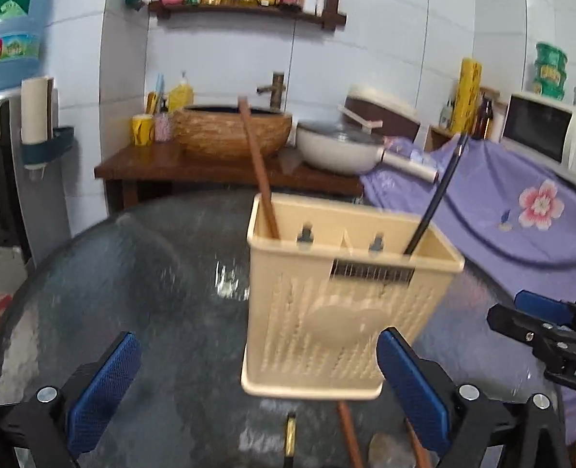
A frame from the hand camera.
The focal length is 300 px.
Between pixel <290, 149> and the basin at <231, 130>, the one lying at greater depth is pixel <290, 149>.
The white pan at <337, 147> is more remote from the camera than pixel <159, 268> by 43.4cm.
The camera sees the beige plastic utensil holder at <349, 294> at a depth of 17.7cm.
